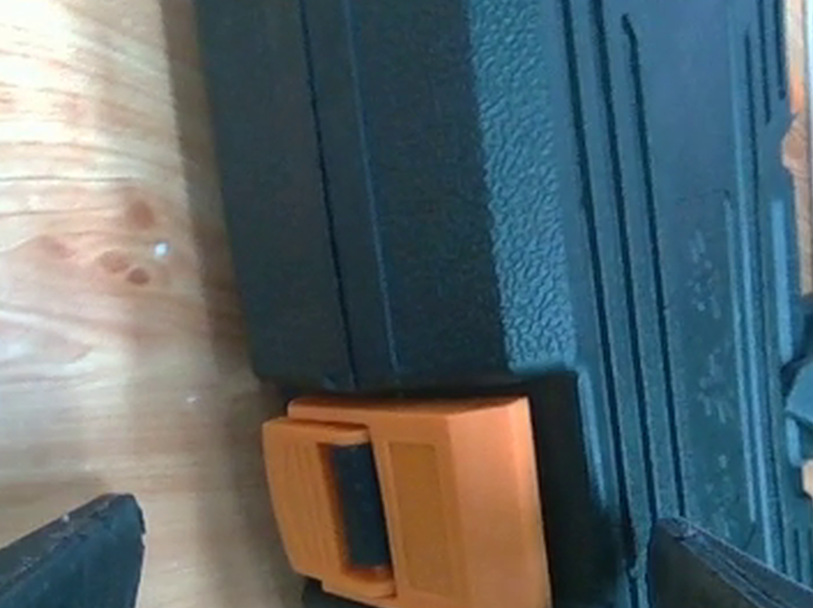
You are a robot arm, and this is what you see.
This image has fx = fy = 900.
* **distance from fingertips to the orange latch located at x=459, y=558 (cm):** 1.4
